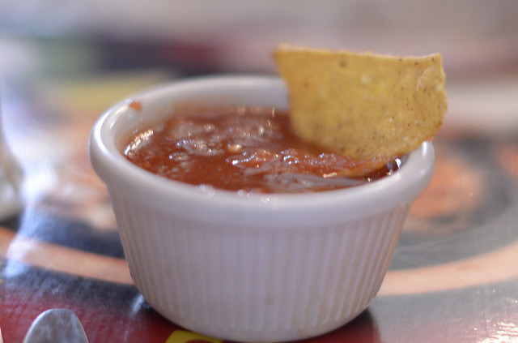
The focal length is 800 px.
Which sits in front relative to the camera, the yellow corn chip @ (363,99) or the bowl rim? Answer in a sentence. That's the bowl rim.
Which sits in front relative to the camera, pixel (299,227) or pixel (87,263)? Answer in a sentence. That's pixel (299,227).
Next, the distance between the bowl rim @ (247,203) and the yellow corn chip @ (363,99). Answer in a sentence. I get 49 mm.
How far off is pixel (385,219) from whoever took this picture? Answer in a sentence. It's roughly 165 mm from the lens.
